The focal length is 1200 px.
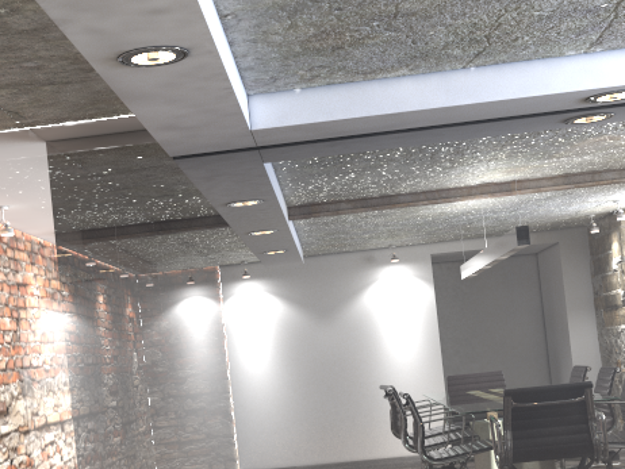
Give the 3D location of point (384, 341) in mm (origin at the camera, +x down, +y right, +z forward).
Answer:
(444, 298, 4987)

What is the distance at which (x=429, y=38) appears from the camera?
4.16 m

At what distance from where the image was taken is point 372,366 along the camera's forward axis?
4.98 meters

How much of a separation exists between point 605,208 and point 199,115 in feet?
5.85

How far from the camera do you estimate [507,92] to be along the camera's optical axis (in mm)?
4663

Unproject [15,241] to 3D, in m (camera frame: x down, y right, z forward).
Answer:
(0.02, -1.10, 4.40)

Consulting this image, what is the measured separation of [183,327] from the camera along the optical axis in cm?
501

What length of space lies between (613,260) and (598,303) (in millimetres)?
186

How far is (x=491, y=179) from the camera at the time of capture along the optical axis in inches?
199

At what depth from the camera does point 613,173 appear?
504cm

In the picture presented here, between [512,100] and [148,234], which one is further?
[148,234]

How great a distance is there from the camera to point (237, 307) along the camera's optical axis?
5.02 m

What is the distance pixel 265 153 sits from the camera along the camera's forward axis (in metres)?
5.08

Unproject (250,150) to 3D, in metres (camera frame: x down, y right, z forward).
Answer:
(-0.35, -0.26, 5.08)

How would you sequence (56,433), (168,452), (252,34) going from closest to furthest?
(252,34)
(56,433)
(168,452)

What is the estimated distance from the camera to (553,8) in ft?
13.1

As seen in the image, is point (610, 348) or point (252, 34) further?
point (610, 348)

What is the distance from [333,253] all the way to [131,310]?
0.88 meters

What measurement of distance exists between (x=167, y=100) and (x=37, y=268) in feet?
3.53

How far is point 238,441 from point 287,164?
118 centimetres

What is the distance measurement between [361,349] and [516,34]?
146 centimetres

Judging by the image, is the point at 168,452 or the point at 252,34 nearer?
the point at 252,34

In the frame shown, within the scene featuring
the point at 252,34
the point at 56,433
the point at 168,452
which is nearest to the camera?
the point at 252,34
